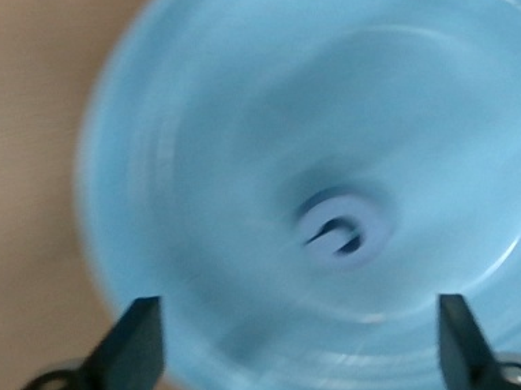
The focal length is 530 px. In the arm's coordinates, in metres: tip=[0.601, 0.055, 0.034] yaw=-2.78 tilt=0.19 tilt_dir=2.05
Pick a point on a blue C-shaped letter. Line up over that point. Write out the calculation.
Blue C-shaped letter: at (347, 235)
Where the gripper would land: (302, 253)
Offset right in the picture ≈ 0.017 m
Offset up in the picture ≈ 0.010 m
Picture right, in the arm's axes = (cos(yaw), sin(yaw)) = (cos(-2.78), sin(-2.78)) = (-0.935, -0.354)
Picture up, in the arm's axes = (-sin(yaw), cos(yaw)) = (0.354, -0.935)
Move = offset right × picture right + offset up × picture up = 0.017 × (-0.935, -0.354) + 0.010 × (0.354, -0.935) = (-0.012, -0.015) m
New position = tip + move = (0.601, 0.055) + (-0.012, -0.015) = (0.589, 0.040) m
Length of the move = √((-0.012)² + (-0.015)²) = 0.019 m
Lined up to begin with (within 0.02 m)? 0.019 < 0.02, so yes
